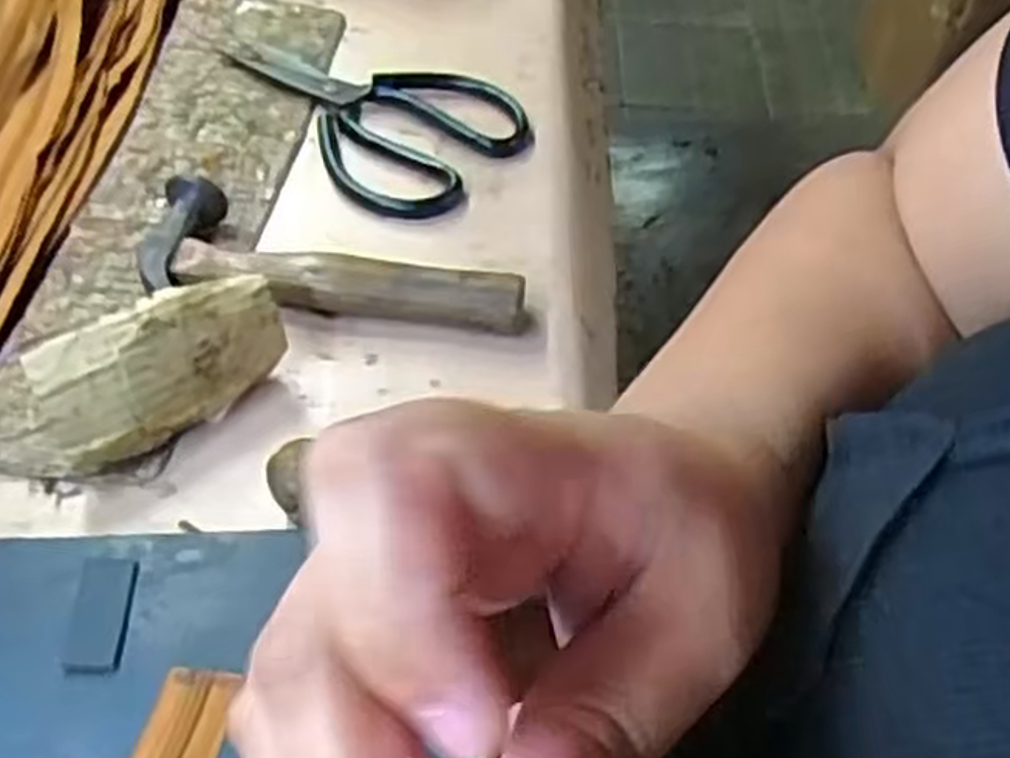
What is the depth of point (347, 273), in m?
0.54
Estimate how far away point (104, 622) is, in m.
0.42
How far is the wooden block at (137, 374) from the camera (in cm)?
48.4
